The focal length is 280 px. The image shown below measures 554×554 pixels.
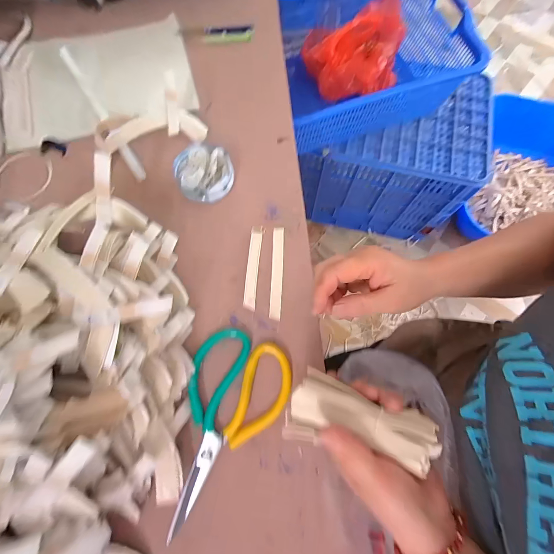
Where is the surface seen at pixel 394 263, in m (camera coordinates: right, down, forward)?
(0.109, -0.013, 0.265)

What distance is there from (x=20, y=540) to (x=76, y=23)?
66.3cm

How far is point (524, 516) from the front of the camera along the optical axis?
0.593ft

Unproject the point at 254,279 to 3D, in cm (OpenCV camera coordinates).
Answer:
(-2.7, 0.2, 33.6)

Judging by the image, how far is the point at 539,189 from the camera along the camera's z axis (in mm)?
1084

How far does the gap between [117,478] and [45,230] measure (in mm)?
230

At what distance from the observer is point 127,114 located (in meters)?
0.392

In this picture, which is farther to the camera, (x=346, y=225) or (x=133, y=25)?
(x=346, y=225)

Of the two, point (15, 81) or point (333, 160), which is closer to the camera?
point (15, 81)

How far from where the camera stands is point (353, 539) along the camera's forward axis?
24.6cm

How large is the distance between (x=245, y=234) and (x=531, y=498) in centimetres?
33.0

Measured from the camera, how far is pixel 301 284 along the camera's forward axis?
352mm

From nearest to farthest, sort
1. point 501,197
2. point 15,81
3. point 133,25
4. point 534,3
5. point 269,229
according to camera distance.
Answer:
1. point 269,229
2. point 15,81
3. point 133,25
4. point 501,197
5. point 534,3

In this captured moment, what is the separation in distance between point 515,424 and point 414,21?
97.7 cm

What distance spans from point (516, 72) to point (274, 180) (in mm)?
1669

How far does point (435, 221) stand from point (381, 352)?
2.616ft

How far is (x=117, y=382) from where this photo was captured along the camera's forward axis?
0.767 ft

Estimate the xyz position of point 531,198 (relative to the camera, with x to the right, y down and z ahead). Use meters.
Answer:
(0.954, -0.294, 1.069)

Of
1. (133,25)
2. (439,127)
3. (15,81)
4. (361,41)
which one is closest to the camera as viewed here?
(15,81)

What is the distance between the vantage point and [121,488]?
0.232 m

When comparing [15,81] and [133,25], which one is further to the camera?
[133,25]

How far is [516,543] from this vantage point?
0.597ft

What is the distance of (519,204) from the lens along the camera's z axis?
1.046m
